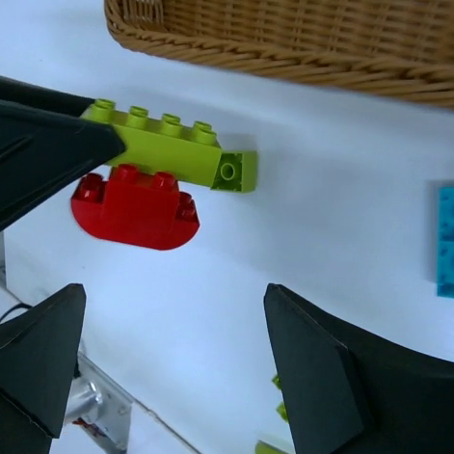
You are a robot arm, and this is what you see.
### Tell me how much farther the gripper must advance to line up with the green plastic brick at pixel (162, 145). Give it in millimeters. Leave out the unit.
60

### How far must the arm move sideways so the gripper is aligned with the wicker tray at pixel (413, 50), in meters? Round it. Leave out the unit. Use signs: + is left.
-0.14

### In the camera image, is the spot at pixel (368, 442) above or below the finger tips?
below

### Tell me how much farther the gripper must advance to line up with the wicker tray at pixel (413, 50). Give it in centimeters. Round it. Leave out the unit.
14

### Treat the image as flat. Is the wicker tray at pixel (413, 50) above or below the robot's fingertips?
above

